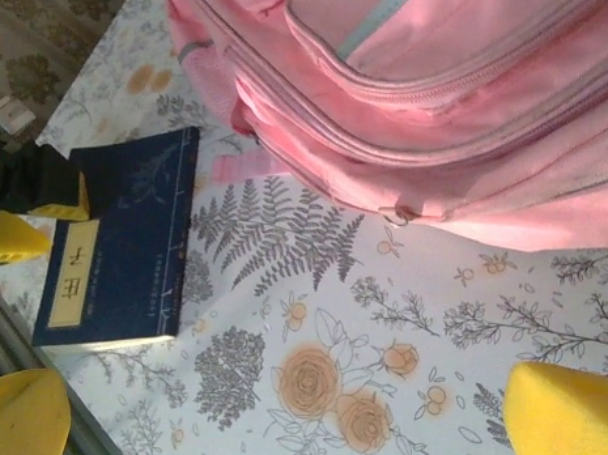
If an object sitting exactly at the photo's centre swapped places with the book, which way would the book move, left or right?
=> right
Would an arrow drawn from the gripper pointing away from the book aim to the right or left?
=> right
